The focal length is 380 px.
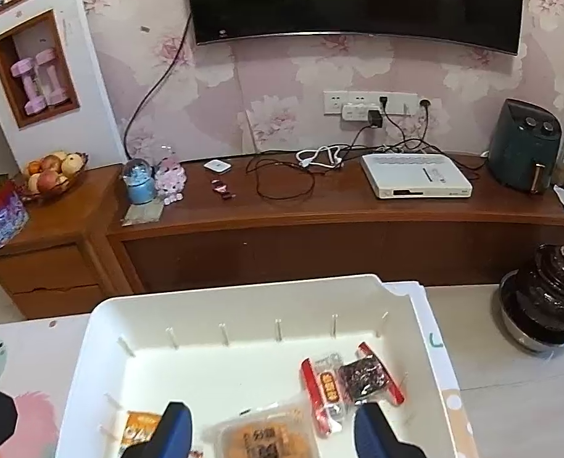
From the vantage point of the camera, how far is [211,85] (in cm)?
124.6

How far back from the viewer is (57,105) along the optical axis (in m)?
1.15

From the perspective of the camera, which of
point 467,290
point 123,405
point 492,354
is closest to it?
point 123,405

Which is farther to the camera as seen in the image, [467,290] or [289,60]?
[467,290]

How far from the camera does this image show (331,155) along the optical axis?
52.98 inches

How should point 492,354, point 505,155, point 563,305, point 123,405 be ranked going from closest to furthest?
point 123,405 → point 563,305 → point 492,354 → point 505,155

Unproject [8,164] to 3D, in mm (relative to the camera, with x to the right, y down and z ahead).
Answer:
(-2034, -612, 2298)

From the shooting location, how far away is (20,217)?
3.283 feet

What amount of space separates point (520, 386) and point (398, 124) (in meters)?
1.01

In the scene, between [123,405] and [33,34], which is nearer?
[123,405]

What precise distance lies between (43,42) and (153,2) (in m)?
0.43

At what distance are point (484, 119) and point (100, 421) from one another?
1.53m

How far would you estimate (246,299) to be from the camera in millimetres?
365

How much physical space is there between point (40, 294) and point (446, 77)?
1622 millimetres

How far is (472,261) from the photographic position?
1.24 metres

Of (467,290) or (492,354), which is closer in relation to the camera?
(492,354)

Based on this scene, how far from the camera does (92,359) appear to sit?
0.32 m

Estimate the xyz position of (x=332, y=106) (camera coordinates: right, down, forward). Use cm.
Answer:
(18.0, -44.4, 130.1)

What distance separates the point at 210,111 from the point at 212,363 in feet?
3.61

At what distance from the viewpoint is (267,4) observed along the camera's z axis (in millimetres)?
1020

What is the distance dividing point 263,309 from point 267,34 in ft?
3.28

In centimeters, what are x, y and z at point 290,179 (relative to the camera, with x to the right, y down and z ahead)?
(3.0, -16.6, 125.8)

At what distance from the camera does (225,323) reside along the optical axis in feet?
1.26
